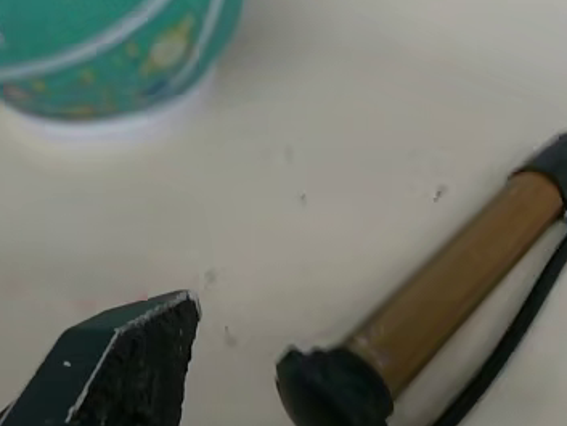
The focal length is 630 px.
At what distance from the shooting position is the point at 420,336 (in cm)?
20.3

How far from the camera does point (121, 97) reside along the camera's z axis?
1.023 feet

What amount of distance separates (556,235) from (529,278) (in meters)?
0.027

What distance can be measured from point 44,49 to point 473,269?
19.7 centimetres

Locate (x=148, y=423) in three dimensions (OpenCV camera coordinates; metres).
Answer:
(-0.017, 0.027, 0.080)

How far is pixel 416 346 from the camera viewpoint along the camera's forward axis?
0.659 ft

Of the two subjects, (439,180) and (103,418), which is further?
(439,180)

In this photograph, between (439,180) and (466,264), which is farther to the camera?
(439,180)

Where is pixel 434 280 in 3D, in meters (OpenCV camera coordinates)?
(0.052, 0.023, 0.212)

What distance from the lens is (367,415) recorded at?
0.181 meters

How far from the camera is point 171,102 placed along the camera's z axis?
33.8cm

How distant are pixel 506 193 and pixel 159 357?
0.635ft

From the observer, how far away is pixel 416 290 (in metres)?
0.210

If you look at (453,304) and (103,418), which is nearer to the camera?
(103,418)

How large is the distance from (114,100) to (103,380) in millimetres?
261

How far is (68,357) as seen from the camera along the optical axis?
0.072 metres

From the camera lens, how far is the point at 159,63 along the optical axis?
0.991 ft

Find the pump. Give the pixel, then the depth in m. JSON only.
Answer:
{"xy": [447, 293], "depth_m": 0.211}
